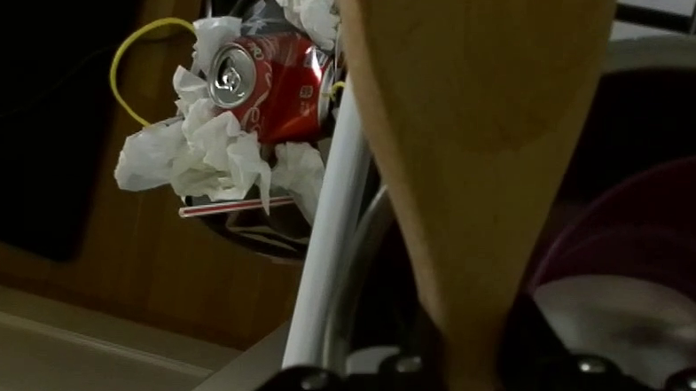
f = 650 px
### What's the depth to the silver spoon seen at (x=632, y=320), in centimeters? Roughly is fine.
20

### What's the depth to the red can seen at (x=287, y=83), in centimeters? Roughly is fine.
57

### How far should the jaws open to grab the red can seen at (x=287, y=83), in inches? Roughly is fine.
4

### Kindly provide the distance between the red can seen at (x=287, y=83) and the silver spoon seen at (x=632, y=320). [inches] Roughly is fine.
17

